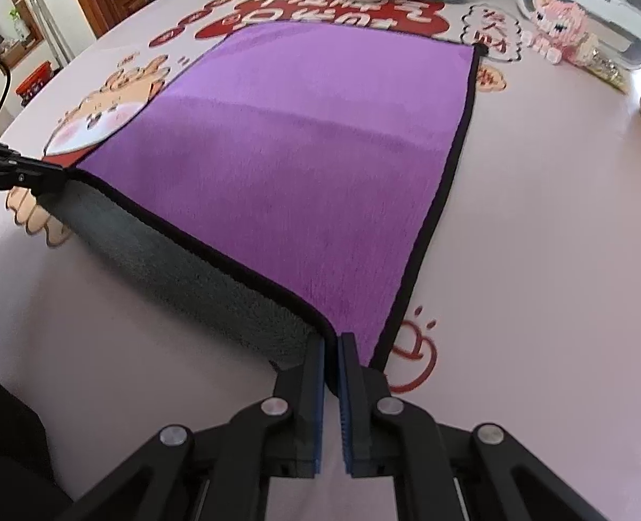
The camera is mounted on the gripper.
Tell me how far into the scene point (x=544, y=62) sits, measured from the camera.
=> 26.5 centimetres.
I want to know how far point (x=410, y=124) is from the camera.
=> 21.7 centimetres.
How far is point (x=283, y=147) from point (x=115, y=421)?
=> 21.0 centimetres.
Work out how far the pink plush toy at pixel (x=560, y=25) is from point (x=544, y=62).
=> 5.7 centimetres.
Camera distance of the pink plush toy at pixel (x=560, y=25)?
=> 22.5 centimetres.
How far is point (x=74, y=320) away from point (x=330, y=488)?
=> 19.6 centimetres.
